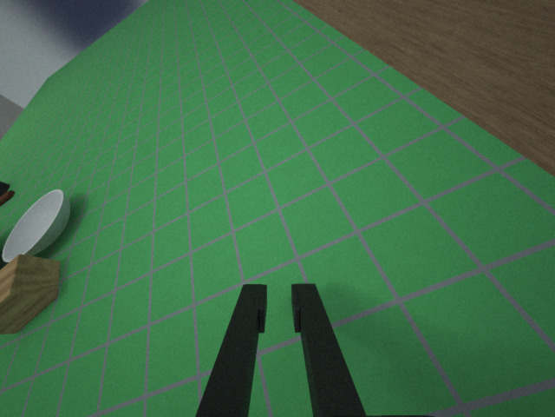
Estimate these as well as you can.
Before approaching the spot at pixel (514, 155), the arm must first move 12.5 cm right and 6.9 cm up.
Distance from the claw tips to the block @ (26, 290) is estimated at 24.2 cm.
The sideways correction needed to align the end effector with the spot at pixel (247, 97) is 3.5 cm left.
